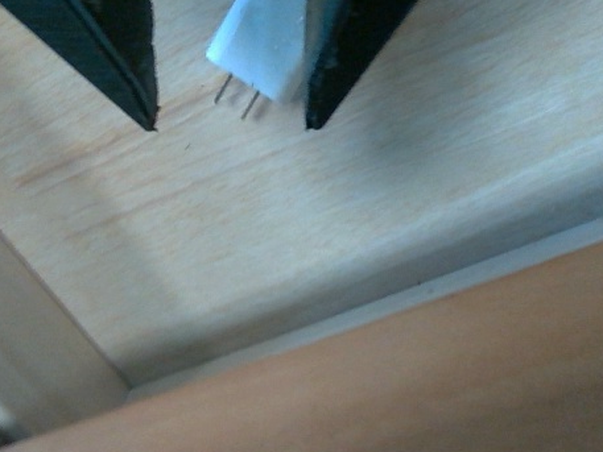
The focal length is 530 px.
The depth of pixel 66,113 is 24.0 centimetres.
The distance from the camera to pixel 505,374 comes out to 11.5 centimetres.
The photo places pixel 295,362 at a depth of 15.1 centimetres.
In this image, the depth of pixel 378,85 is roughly 22.9 centimetres.
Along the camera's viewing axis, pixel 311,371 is 14.5 centimetres out.
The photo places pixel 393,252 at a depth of 25.9 centimetres.
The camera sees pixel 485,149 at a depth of 23.4 centimetres.
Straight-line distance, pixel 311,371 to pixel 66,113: 17.3 centimetres.
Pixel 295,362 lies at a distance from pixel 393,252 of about 12.1 centimetres.
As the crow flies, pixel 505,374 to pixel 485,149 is 14.1 centimetres.
